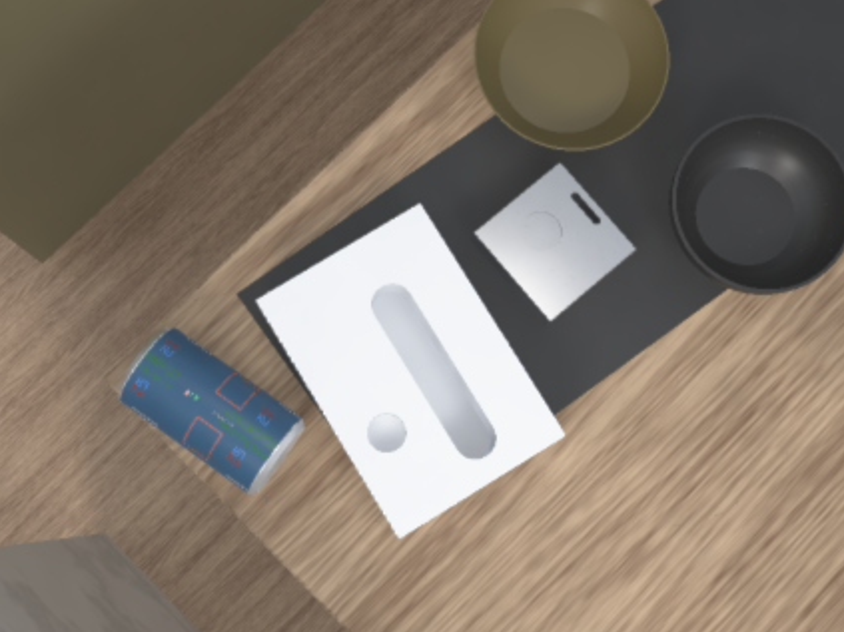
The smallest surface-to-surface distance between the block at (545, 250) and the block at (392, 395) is 26 mm.
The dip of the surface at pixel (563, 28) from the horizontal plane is 0 deg.
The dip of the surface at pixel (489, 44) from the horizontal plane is 53 deg.
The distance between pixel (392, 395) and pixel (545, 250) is 162 mm.
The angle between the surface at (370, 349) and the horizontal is 0 deg.
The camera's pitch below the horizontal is 81 deg.
